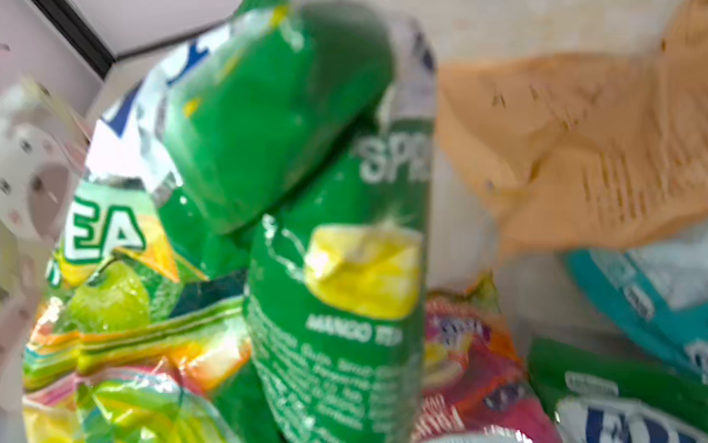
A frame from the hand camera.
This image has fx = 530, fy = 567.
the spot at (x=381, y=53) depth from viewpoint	6.4 cm.
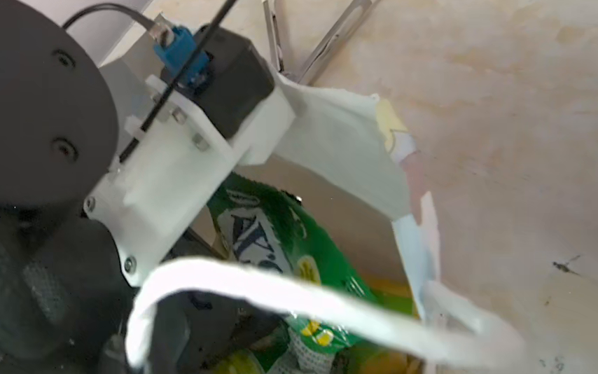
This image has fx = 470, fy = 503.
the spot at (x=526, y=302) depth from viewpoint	38.8 cm.
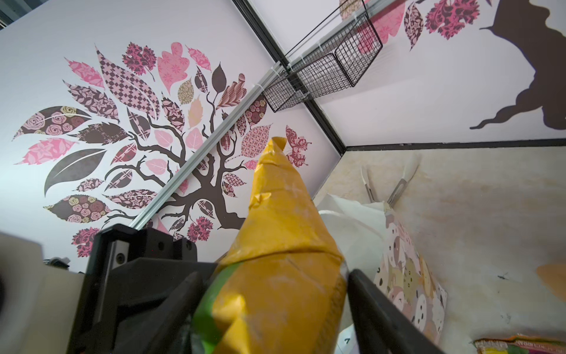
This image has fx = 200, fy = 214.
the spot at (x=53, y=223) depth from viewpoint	52.3 cm.
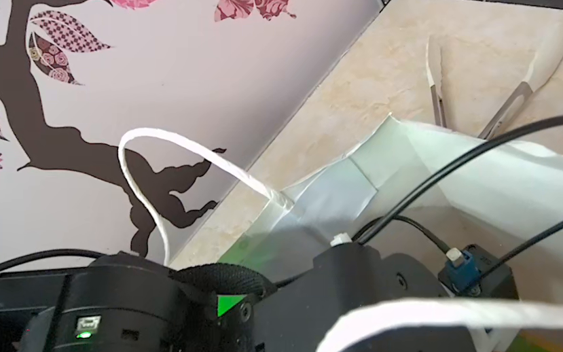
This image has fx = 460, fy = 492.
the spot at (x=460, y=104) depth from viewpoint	54.5 cm.
